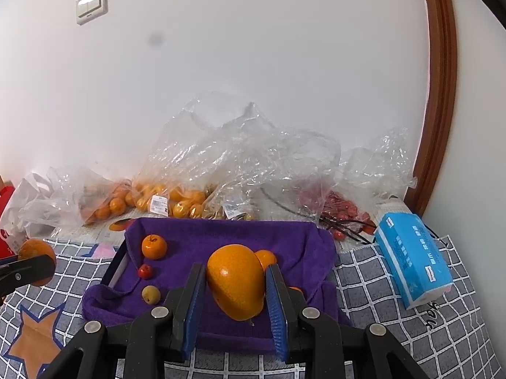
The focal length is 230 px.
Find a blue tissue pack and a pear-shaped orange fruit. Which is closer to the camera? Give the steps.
Blue tissue pack: pixel (412, 260), depth ≈ 24.3 cm
Pear-shaped orange fruit: pixel (237, 280), depth ≈ 10.7 cm
Compare the depths: 10.7 < 24.3
Answer: pear-shaped orange fruit
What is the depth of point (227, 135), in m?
0.419
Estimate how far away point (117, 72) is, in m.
0.376
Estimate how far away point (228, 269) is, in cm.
10.9
